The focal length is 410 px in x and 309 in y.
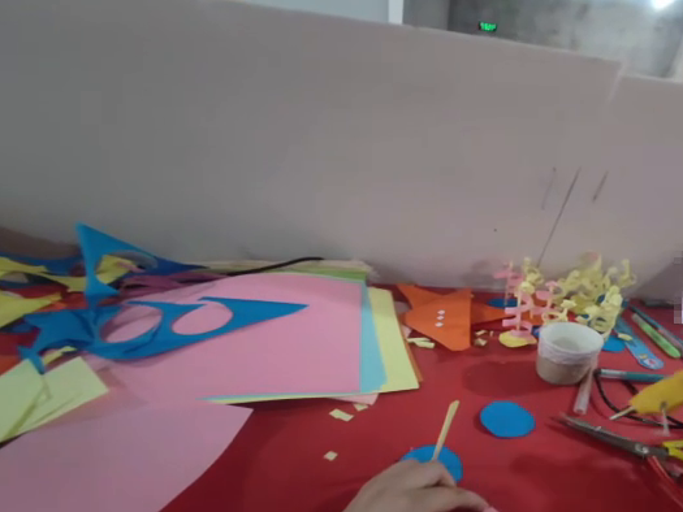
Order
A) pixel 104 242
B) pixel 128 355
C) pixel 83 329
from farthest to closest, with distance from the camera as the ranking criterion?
1. pixel 104 242
2. pixel 83 329
3. pixel 128 355

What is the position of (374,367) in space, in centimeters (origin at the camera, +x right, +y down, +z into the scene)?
(3.2, 15.9, 44.3)

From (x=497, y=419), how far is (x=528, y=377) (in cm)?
8.9

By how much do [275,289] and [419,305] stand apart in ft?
0.592

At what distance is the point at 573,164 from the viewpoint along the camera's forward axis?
44.8 centimetres

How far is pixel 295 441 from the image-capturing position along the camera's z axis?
36.4cm

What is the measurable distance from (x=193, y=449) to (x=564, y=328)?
36.4 cm

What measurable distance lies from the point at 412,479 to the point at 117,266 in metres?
0.545

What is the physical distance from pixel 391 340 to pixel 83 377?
0.871 ft

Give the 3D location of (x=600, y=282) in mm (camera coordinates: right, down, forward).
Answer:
(368, 44, 524)

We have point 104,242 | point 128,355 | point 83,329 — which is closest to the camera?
point 128,355

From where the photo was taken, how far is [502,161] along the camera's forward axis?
46.9 centimetres

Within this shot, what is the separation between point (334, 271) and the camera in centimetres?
60.4

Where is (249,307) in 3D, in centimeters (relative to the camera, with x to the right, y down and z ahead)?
(-9.5, 7.8, 51.7)

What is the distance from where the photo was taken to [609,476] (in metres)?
0.264

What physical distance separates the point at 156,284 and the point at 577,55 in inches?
22.81

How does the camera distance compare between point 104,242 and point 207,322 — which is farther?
point 104,242

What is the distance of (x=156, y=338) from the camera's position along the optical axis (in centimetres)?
48.4

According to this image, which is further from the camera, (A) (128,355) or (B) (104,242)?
(B) (104,242)

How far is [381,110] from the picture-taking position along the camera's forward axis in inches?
19.20

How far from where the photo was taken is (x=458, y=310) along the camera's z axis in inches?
21.08

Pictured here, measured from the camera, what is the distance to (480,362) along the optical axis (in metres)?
0.448
